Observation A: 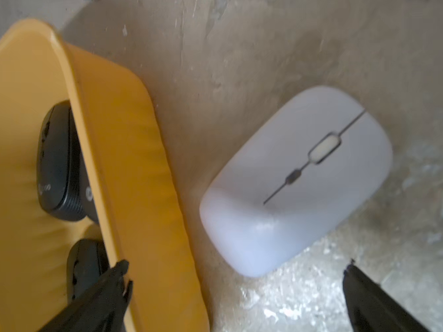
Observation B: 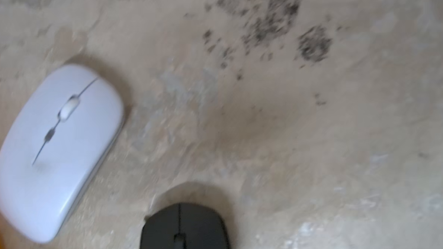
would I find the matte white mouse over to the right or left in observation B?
left
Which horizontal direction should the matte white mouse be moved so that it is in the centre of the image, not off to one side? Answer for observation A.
left
